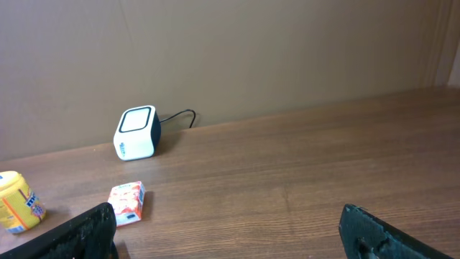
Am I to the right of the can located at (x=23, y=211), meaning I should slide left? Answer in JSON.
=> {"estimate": true}
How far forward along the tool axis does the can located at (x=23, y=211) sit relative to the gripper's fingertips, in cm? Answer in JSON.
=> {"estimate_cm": 21.2}
